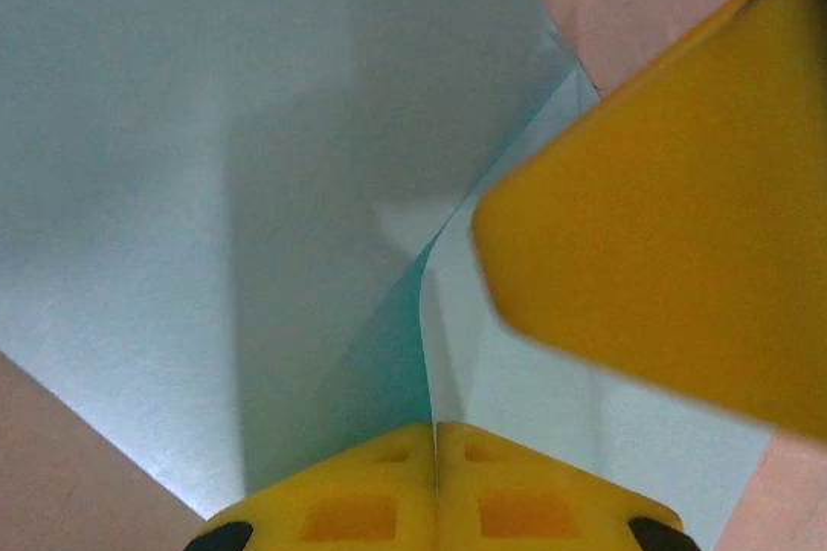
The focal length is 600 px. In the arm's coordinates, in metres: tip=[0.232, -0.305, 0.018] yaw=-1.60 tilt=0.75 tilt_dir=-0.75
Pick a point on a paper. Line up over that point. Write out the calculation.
Paper: pixel (180, 92)
Going straight down, the gripper lands at: (424, 452)
Error right in the picture ≈ -0.038 m
Error up in the picture ≈ 0.053 m
Picture right, in the arm's axes = (cos(yaw), sin(yaw)) = (cos(-1.60), sin(-1.60)) = (-0.029, -1.000)
Picture up, in the arm's axes = (-sin(yaw), cos(yaw)) = (1.000, -0.029)
Move = error right × picture right + error up × picture up = -0.038 × (-0.029, -1.000) + 0.053 × (1.000, -0.029) = (0.054, 0.036) m
Target = tip + move = (0.232, -0.305) + (0.054, 0.036) = (0.286, -0.269) m
Distance to move = √(0.054² + 0.036²) = 0.065 m
Already lined up (within 0.02 m)? 0.065 ≥ 0.02, so no
